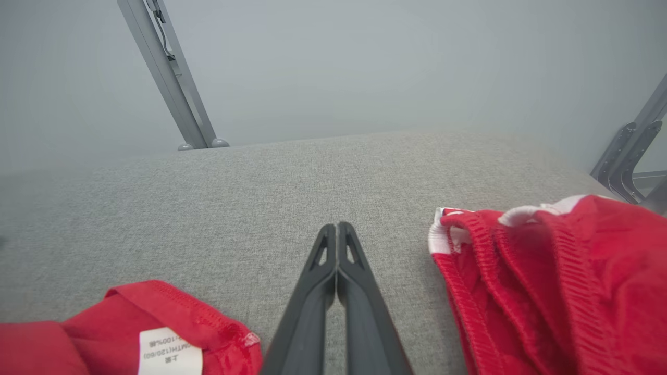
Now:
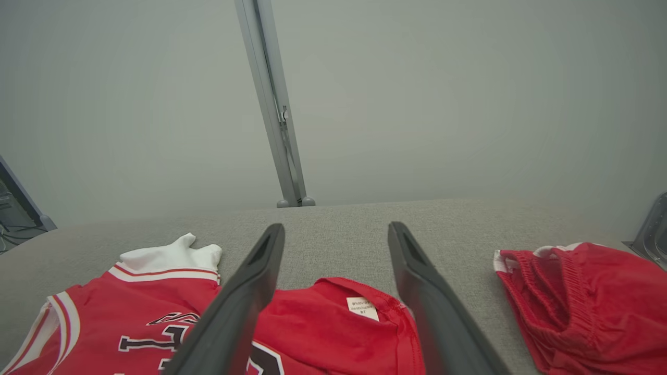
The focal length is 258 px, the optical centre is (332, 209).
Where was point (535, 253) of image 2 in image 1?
[504, 219]
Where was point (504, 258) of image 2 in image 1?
[447, 227]
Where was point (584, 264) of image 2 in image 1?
[591, 239]
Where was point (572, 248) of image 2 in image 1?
[568, 208]
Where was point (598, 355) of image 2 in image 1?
out of view
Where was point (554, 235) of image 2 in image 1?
[521, 179]
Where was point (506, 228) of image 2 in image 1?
[456, 170]
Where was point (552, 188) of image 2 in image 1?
[509, 120]
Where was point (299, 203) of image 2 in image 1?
[206, 146]
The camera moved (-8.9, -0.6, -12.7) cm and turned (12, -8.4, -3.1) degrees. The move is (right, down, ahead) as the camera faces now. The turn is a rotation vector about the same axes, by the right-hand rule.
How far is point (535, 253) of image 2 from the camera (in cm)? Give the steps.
Match in image 1: (504, 219)
Lens distortion: small
Without the rotation = (504, 219) rotated by (-12, 8.4, 3.1) degrees = (571, 291)
Disparity in y = 291 − 253 = 38 px
Pixels from centre = 291 − 209 = 82 px
Depth = (focal length × move down − pixels from centre × move ahead) / disparity = (258 × (-0.6) − 82 × (-12.7)) / 38 = (-154.8 − (-1041.4)) / 38 = 886.6 / 38 = 23.3 cm
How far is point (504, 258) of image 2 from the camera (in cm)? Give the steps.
Match in image 1: (447, 227)
Lens distortion: small
Without the rotation = (447, 227) rotated by (-12, 8.4, 3.1) degrees = (499, 295)
Disparity in y = 295 − 258 = 37 px
Pixels from centre = 295 − 209 = 86 px
Depth = (focal length × move down − pixels from centre × move ahead) / disparity = (258 × (-0.6) − 86 × (-12.7)) / 37 = (-154.8 − (-1092.2)) / 37 = 937.4 / 37 = 25.3 cm
